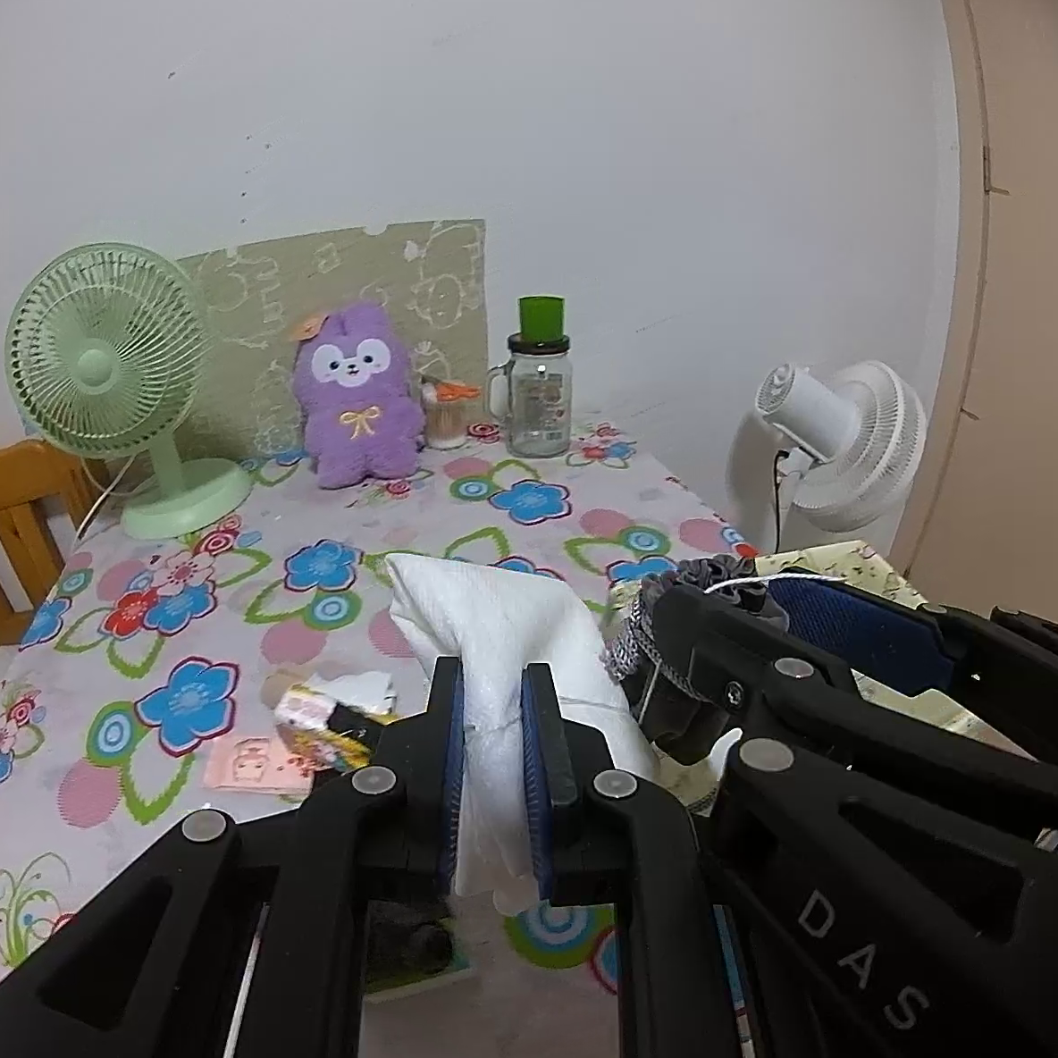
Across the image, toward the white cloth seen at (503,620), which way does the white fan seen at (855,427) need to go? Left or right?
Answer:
Left
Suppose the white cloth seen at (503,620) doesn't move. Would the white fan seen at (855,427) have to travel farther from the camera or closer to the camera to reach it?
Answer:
Closer
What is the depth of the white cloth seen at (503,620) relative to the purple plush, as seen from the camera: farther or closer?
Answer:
Closer
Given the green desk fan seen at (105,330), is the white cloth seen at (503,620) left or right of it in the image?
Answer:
Right
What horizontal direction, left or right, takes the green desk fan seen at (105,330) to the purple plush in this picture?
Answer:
Right
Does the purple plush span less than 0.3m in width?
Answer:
Yes
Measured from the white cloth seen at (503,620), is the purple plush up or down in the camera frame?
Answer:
Up
